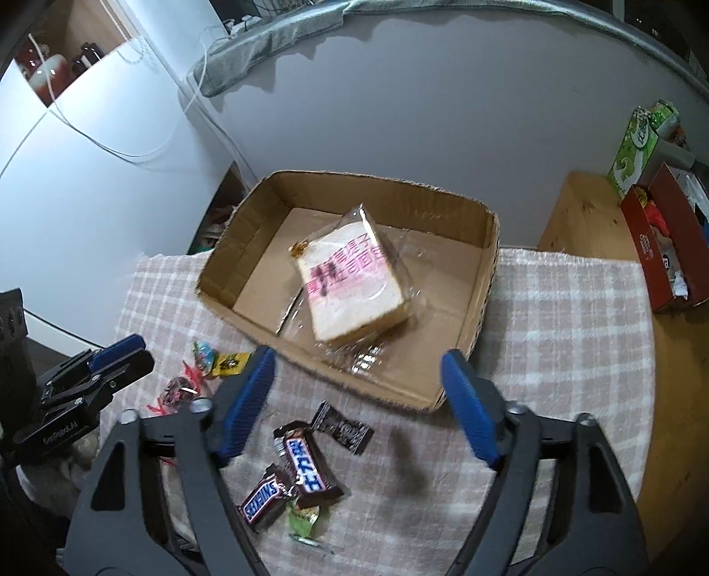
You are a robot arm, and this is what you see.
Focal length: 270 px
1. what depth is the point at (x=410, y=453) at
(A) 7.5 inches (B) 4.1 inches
(A)
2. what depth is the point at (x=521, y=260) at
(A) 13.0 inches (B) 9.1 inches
(B)
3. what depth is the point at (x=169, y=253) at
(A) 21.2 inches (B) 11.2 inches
(A)
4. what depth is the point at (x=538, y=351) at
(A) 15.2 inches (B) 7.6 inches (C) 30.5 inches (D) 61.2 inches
(B)
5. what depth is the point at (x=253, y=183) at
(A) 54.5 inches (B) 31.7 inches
(B)
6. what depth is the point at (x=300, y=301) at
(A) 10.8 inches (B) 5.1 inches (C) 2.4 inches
(A)
